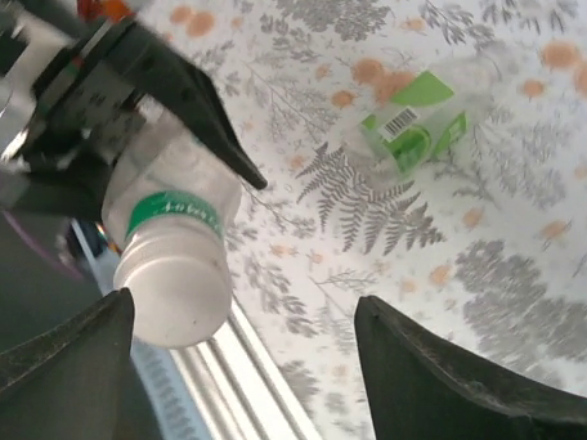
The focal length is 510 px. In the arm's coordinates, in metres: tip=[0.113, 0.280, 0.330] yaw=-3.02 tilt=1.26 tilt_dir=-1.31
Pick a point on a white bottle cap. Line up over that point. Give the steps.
White bottle cap: at (173, 293)
Going straight down, the gripper lands at: (402, 386)
Error right in the image ≈ -0.029 m
Error up in the image ≈ 0.008 m
Image right, in the arm's axes = (cos(yaw), sin(yaw)) = (cos(-3.02), sin(-3.02)) = (-0.993, -0.121)
Image up, in the arm's axes = (-sin(yaw), cos(yaw)) = (0.121, -0.993)
Move = error right × image right + error up × image up = -0.029 × (-0.993, -0.121) + 0.008 × (0.121, -0.993) = (0.030, -0.004) m
Target = tip + move = (0.113, 0.280) + (0.030, -0.004) = (0.143, 0.276) m
Length of the move = √(0.030² + (-0.004)²) = 0.030 m
Lined up already (within 0.02 m)? 0.030 ≥ 0.02, so no
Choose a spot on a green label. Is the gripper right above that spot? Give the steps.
Green label: at (408, 128)
Going straight down, the gripper lands at: (402, 386)
Error right in the image ≈ 0.035 m
Error up in the image ≈ 0.205 m
Image right, in the arm's axes = (cos(yaw), sin(yaw)) = (cos(-3.02), sin(-3.02)) = (-0.993, -0.121)
Image up, in the arm's axes = (-sin(yaw), cos(yaw)) = (0.121, -0.993)
Move = error right × image right + error up × image up = 0.035 × (-0.993, -0.121) + 0.205 × (0.121, -0.993) = (-0.010, -0.208) m
Target = tip + move = (0.113, 0.280) + (-0.010, -0.208) = (0.103, 0.072) m
Length of the move = √((-0.010)² + (-0.208)²) = 0.208 m
Lined up (within 0.02 m)? 0.208 ≥ 0.02, so no
